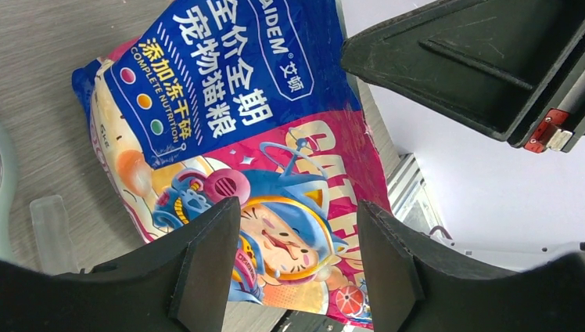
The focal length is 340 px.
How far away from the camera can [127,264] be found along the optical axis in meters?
0.077

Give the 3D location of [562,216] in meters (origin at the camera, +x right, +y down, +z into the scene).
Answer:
(0.540, 0.101, 0.652)

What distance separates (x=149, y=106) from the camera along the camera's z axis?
24.6 centimetres

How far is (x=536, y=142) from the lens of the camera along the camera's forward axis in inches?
5.46

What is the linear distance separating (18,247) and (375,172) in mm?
326

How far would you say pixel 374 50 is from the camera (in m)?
0.143

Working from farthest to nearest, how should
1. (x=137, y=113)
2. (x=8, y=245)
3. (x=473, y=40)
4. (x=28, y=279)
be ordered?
(x=8, y=245), (x=137, y=113), (x=473, y=40), (x=28, y=279)

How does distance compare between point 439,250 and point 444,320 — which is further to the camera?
point 439,250

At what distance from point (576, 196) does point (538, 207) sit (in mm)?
69

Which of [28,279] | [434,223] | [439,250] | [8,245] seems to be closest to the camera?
[28,279]

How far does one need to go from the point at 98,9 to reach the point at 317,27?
1.068ft

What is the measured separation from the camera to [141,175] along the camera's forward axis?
10.39 inches

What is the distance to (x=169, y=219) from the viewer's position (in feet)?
0.922

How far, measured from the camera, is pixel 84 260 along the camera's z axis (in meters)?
0.344

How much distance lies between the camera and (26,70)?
331mm

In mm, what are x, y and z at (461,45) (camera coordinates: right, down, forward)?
(69, -50, 135)

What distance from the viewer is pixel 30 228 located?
0.318m

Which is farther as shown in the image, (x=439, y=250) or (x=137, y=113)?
(x=137, y=113)

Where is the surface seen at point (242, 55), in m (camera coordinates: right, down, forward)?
(-0.030, -0.066, 0.202)

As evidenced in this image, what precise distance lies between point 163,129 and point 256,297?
0.479 ft

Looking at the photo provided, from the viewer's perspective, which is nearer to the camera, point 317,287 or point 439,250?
point 439,250

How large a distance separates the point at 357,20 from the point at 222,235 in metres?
0.688

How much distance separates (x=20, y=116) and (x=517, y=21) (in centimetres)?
39.7
